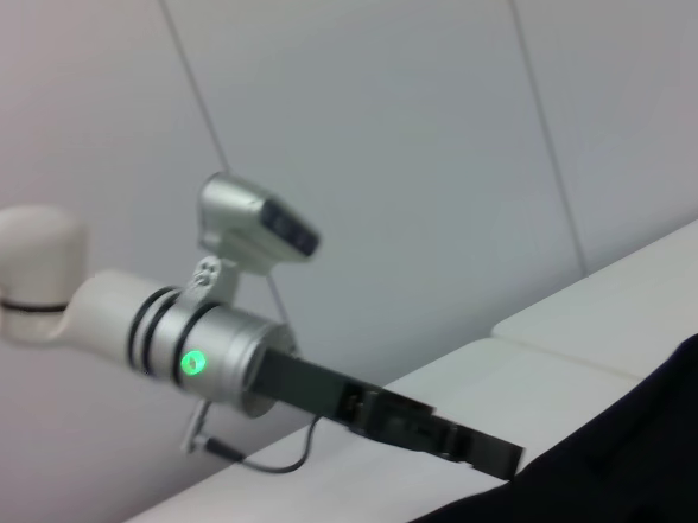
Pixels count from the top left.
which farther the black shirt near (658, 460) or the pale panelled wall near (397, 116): the pale panelled wall
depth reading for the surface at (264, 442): 0.85 meters
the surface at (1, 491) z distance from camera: 0.76 meters
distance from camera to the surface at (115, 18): 0.74 meters
